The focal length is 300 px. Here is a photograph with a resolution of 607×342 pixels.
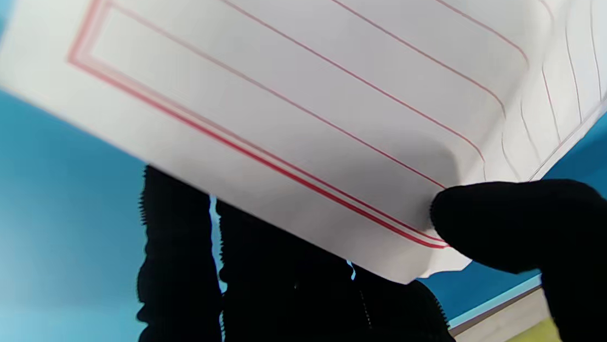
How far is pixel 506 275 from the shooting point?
185 millimetres

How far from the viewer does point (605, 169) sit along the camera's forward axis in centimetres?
21.5

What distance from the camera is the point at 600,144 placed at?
0.21 meters

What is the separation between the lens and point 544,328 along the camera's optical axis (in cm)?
37.5

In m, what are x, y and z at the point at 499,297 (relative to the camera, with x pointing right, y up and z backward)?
(0.125, -0.081, -0.182)

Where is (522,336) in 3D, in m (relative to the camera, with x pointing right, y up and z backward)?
(0.299, -0.226, -0.384)

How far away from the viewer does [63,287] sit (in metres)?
0.16

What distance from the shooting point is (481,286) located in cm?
18.9

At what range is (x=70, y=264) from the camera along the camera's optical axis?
15.3cm

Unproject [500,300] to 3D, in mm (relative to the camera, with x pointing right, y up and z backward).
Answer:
(128, -84, -185)

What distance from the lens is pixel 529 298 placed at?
402 mm

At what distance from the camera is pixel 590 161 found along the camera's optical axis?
217 mm
